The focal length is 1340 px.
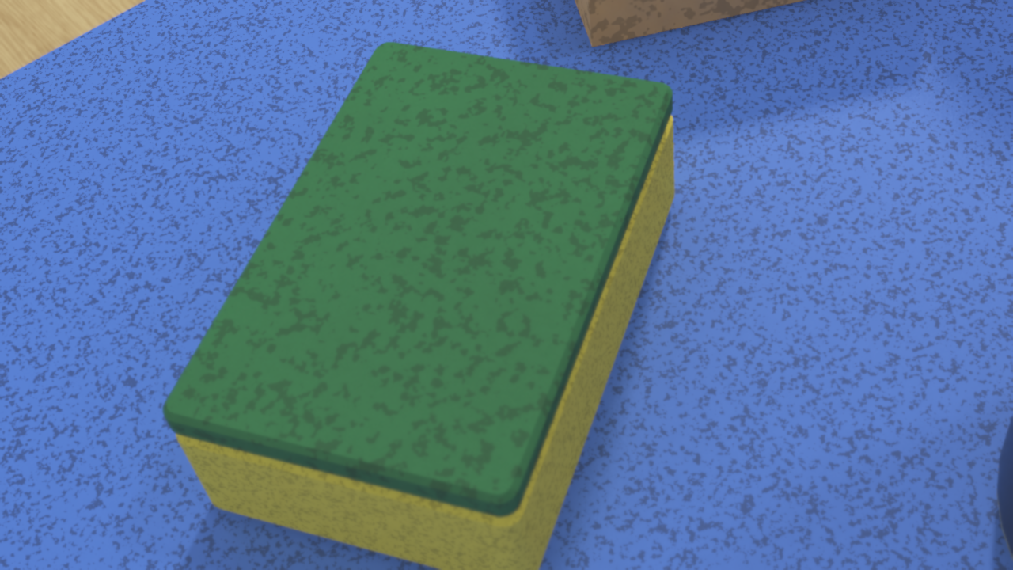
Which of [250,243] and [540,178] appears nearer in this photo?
[540,178]

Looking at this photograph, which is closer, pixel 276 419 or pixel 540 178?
pixel 276 419

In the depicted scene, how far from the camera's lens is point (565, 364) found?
21.2 cm

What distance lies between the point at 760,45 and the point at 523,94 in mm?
73

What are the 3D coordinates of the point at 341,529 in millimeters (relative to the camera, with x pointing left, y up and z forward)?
(28, -41, 224)

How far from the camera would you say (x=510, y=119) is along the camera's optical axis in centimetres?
24.9

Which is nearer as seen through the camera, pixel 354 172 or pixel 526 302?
pixel 526 302

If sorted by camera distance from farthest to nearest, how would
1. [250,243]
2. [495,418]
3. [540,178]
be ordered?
1. [250,243]
2. [540,178]
3. [495,418]

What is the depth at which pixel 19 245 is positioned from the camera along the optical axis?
286mm

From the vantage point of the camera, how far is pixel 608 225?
0.229 meters

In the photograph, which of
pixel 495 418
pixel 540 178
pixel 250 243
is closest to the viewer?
pixel 495 418

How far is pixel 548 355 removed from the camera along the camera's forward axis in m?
0.213

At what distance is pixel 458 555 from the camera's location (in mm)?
216

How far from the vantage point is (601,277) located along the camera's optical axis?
22.3 centimetres

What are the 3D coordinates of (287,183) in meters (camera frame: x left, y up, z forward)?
(0.047, 0.022, 0.288)

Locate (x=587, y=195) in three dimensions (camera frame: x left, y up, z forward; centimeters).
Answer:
(-1.4, 1.6, 23.4)

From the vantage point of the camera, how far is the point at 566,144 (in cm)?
24.3

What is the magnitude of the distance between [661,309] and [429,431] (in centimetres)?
6.7

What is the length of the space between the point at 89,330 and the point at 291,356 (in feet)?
0.228

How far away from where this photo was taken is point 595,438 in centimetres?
23.9

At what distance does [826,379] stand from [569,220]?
0.182 feet

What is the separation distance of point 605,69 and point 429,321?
0.103 meters

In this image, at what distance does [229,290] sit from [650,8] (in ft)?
0.368
